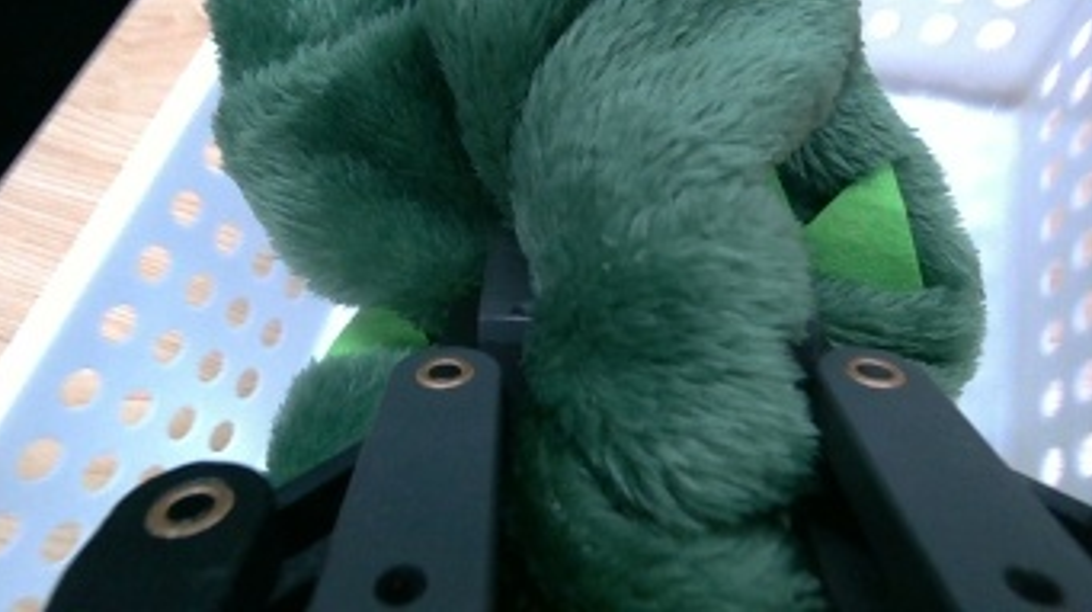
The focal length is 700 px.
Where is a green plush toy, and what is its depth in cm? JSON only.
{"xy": [542, 56], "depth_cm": 8.4}
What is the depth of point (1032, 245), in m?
0.178
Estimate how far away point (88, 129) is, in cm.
28.9
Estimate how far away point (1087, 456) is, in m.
0.136
